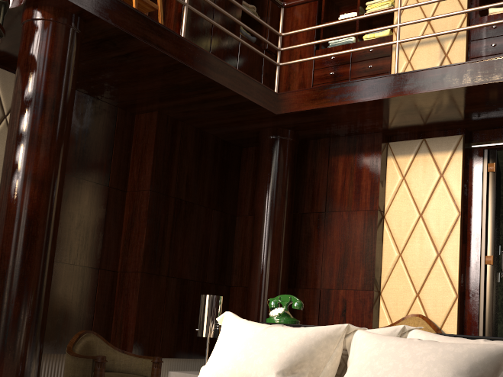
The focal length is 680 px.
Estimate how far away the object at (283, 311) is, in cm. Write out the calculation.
Edges: (268, 306), (303, 306)
Real size ≈ 15.6 cm
Size in the image = 303 − 268 = 35 px
Depth = focal length × real size / size in the image = 680 × 15.6 / 35 = 303.1 cm
